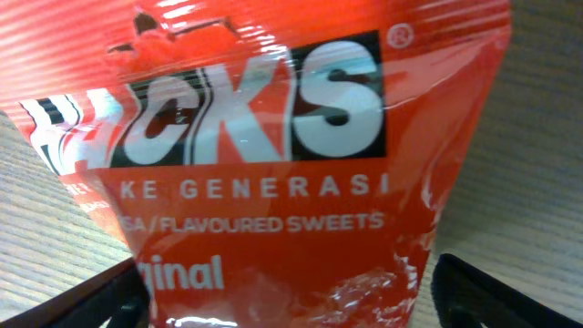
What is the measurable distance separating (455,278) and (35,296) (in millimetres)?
187

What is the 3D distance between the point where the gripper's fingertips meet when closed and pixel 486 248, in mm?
67

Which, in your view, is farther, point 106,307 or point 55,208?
point 55,208

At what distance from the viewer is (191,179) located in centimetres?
6.7

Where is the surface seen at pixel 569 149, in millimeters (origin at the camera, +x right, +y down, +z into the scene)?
(79, -4, 84)

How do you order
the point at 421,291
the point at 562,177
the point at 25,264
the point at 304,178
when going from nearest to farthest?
the point at 304,178, the point at 562,177, the point at 421,291, the point at 25,264

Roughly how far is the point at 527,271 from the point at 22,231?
0.660ft

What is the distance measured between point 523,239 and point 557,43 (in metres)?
0.061

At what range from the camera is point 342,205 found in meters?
0.067

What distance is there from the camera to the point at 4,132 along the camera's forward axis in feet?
0.354

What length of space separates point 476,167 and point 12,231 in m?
0.185

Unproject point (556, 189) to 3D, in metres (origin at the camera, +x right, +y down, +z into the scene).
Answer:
(0.080, 0.008, 0.089)

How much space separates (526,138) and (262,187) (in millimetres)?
77

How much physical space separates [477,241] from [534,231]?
17 millimetres

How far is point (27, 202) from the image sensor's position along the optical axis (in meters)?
0.120

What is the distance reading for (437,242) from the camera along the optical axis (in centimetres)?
10.2

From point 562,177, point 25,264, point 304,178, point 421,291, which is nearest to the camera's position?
point 304,178

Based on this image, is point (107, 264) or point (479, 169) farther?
point (107, 264)

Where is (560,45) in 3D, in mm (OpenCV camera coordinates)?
(67, -30, 74)

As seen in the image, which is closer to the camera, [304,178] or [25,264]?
[304,178]

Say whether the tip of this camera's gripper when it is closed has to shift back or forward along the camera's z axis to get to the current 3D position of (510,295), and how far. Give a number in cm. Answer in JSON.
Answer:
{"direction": "back", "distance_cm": 2.9}

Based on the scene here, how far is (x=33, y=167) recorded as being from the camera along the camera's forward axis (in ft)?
0.368

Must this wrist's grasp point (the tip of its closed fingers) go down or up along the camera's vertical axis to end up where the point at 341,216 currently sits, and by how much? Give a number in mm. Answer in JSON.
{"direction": "up", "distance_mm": 22}

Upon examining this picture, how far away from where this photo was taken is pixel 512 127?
84mm

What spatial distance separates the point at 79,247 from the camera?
4.98 inches

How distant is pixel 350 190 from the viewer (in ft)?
0.217

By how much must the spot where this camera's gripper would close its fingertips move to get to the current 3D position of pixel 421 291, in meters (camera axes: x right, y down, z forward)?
(0.049, 0.014, 0.016)
